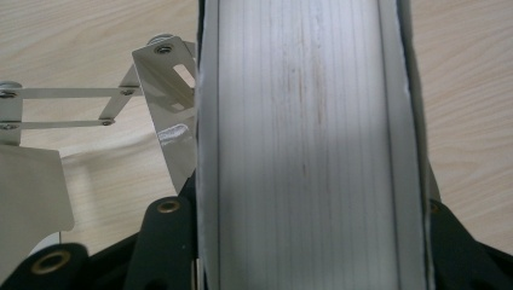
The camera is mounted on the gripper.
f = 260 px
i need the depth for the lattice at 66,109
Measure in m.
Somewhere near 0.274 m.

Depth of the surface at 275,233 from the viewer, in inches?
Close to 2.5 in.

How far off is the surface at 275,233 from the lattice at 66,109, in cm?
That's roughly 30.0 cm.

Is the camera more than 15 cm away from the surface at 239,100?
no

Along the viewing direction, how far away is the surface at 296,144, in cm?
About 6.4 cm.

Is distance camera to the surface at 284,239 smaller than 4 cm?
no

